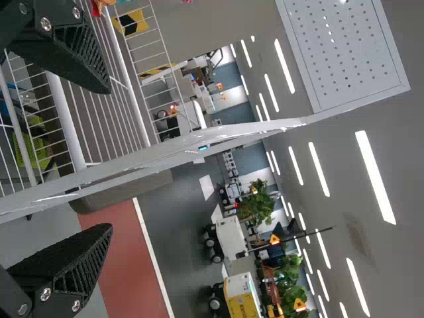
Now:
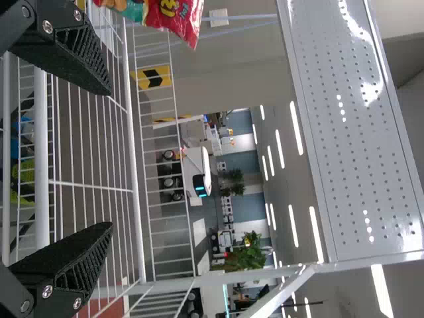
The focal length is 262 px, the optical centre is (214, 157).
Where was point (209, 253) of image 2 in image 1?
[220, 206]
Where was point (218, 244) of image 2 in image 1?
[227, 197]
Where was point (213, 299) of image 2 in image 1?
[231, 242]
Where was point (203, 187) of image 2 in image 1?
hidden
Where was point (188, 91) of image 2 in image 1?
[166, 34]
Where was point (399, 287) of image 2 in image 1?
[398, 195]
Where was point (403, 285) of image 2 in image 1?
[402, 192]
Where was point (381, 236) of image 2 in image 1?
[358, 82]
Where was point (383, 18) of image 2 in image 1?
out of view
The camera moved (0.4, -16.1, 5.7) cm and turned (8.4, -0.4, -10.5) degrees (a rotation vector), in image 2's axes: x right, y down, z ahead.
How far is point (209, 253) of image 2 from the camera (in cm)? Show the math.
Same point in image 1: (220, 206)
Lens distortion: small
With the camera's turn undone = (220, 206) rotated by (-8.4, 0.4, 10.5) degrees = (209, 247)
Shift in y = 247 - 253 = -6 px, too small to triangulate
Depth by eye ≈ 780.9 cm
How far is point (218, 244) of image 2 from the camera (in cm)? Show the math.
Same point in image 1: (227, 197)
Lens distortion: small
With the camera's turn undone = (227, 197) rotated by (-8.4, 0.4, 10.5) degrees = (218, 239)
Shift in y = 239 - 244 = -5 px, too small to triangulate
Depth by eye ≈ 880.7 cm
